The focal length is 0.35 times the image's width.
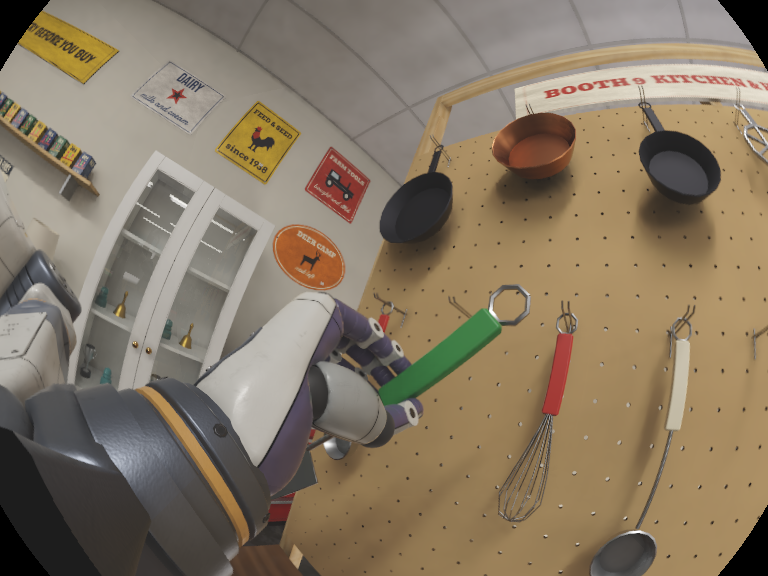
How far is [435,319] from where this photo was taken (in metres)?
0.488

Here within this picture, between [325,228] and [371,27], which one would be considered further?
[325,228]

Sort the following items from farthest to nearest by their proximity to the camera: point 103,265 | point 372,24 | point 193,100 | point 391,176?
point 391,176
point 193,100
point 372,24
point 103,265

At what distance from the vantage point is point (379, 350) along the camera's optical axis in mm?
177

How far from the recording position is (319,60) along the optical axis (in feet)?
4.449

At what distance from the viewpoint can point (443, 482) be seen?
1.088 feet

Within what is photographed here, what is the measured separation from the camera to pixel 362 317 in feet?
0.540

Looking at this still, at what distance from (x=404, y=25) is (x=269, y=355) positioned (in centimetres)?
180.4

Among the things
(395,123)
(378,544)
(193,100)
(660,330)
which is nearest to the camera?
(660,330)

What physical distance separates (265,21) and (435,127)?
161.7cm

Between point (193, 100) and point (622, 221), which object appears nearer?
point (622, 221)

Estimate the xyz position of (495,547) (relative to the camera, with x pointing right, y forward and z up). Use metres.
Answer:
(0.158, 0.223, -0.369)

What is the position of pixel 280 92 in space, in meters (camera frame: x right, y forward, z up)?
(-0.827, 1.608, 1.562)

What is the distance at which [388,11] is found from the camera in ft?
3.033

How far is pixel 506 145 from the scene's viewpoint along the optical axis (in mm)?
466

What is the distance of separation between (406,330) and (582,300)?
33.0cm

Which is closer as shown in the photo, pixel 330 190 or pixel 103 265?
pixel 103 265

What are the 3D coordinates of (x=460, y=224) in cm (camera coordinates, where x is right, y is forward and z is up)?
(16.5, 54.6, 13.7)

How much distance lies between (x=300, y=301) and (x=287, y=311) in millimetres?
11

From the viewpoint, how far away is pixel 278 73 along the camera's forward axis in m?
1.500

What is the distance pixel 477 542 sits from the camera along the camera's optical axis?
0.798ft

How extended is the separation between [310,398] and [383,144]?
92.94 inches

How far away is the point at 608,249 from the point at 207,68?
2.413 m
